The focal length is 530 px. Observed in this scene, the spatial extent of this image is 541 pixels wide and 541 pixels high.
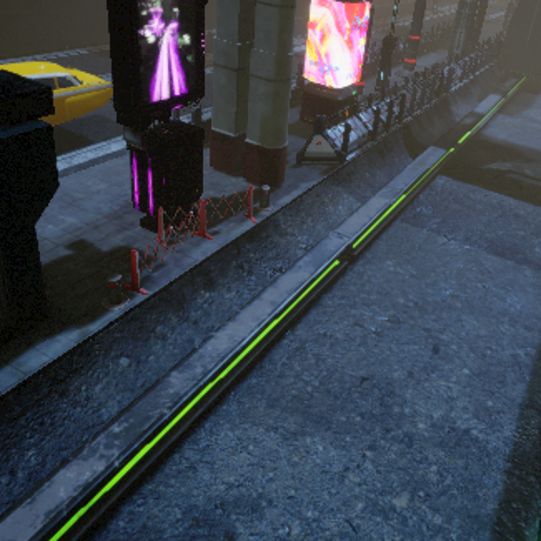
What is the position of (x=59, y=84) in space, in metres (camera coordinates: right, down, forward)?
(-5.66, -5.19, 15.29)

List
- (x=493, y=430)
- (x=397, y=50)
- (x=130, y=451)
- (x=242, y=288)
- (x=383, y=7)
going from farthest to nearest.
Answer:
(x=383, y=7) → (x=397, y=50) → (x=242, y=288) → (x=493, y=430) → (x=130, y=451)

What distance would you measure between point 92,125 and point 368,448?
1296 centimetres

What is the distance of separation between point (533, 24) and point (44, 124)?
28.7 m

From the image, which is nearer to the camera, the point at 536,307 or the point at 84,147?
the point at 536,307

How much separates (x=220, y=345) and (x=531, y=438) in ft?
19.4

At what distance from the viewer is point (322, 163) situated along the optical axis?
16.0m

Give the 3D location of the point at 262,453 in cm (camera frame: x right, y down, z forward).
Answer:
(-4, 289, 937)

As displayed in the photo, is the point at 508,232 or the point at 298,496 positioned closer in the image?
the point at 298,496

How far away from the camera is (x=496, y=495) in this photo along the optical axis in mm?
8730

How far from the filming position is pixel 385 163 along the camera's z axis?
1802 cm

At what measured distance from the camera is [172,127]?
11728mm

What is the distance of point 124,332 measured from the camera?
34.1 feet

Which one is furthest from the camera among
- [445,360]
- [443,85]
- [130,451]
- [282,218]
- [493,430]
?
[443,85]

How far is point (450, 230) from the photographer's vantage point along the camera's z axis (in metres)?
15.4

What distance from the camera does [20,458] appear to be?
8927 millimetres

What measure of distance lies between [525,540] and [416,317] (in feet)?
16.5

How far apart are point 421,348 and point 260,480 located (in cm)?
435

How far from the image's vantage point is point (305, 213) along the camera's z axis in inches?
571

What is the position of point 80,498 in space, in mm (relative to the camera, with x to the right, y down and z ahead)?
(-2330, 2852, 8006)

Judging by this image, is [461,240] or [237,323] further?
[461,240]

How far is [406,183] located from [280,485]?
1021 centimetres

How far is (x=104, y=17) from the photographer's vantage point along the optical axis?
24.7 metres
